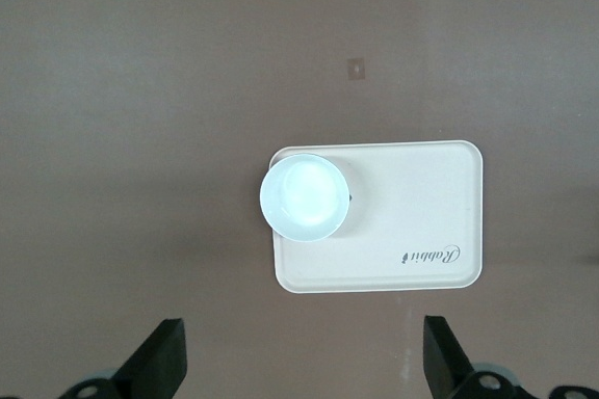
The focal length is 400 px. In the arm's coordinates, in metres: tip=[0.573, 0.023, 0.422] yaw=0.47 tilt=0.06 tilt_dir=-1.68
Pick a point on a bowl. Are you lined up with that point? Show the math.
Bowl: pixel (304, 194)
Where the gripper would land: (334, 178)
Error right in the image: about -0.044 m
Error up in the image: about -0.026 m
Image right, in the arm's axes = (cos(yaw), sin(yaw)) = (cos(0.47), sin(0.47)) = (0.892, 0.453)
Image up, in the arm's axes = (-sin(yaw), cos(yaw)) = (-0.453, 0.892)
Move = error right * image right + error up * image up = -0.044 * (0.892, 0.453) + (-0.026) * (-0.453, 0.892) = (-0.027, -0.043) m
New position = tip + move = (0.573, 0.023) + (-0.027, -0.043) = (0.546, -0.020) m
Length of the move = sqrt((-0.027)^2 + (-0.043)^2) = 0.051 m
Lined up (within 0.02 m)? 0.051 >= 0.02, so no
